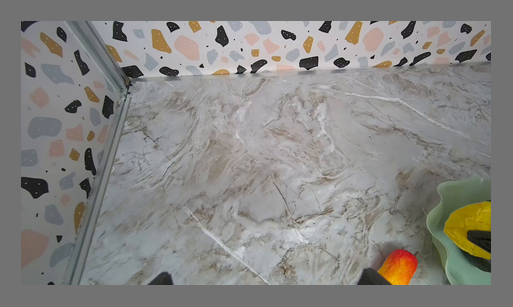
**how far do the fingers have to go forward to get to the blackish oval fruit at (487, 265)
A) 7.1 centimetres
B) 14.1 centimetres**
B)

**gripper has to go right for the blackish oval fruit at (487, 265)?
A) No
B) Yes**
B)

